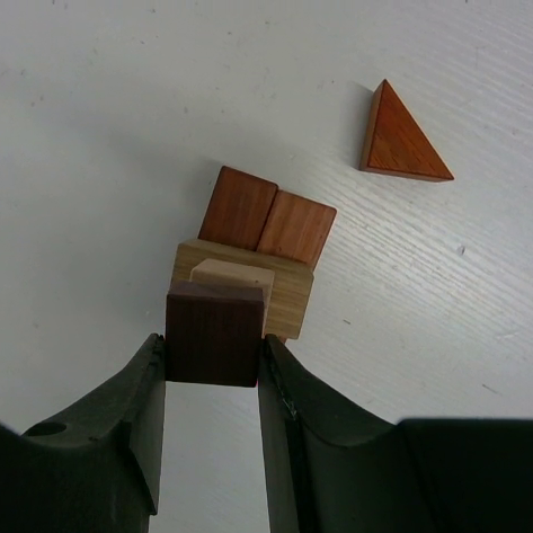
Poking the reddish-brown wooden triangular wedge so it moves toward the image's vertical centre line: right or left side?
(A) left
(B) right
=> (B)
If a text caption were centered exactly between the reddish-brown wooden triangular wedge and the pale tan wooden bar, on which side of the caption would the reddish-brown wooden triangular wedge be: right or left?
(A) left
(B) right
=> (B)
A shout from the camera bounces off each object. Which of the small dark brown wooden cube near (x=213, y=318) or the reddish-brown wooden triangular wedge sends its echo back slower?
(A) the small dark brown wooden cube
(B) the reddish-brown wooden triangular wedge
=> (B)
